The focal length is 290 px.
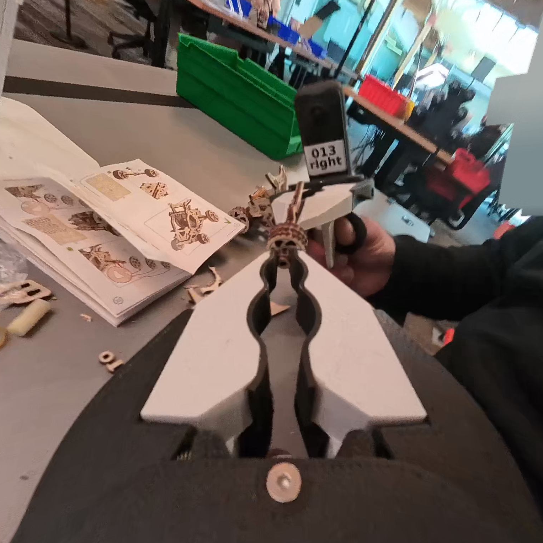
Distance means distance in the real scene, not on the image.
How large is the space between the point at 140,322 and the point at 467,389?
0.263 m

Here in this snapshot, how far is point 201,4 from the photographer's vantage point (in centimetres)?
190.5

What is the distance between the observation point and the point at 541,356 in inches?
7.54

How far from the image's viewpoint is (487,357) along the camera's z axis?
224 mm

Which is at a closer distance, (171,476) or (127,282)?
(171,476)

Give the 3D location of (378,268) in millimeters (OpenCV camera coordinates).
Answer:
(114, -2, 299)

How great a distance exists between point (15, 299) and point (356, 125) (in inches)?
217.64

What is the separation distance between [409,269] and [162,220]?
276 millimetres

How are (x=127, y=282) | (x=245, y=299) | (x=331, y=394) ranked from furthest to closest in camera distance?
(x=127, y=282), (x=245, y=299), (x=331, y=394)

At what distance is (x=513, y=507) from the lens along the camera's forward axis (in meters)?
0.046

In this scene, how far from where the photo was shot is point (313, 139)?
0.281 meters

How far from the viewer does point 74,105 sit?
0.432 m

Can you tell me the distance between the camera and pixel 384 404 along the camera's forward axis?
63 millimetres

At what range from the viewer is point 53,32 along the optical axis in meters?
2.485

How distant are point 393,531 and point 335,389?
0.093 ft

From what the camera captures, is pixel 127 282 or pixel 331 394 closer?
pixel 331 394

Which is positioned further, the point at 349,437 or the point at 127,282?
the point at 127,282

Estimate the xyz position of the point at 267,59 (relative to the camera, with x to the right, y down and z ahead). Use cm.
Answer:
(-4.0, -242.7, 342.1)

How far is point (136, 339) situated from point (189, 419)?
0.180 meters

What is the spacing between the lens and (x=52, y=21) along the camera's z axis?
267.2cm

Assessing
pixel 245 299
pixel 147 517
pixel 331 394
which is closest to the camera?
pixel 147 517

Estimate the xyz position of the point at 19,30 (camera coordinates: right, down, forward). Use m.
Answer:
(-1.816, -1.734, 2.249)
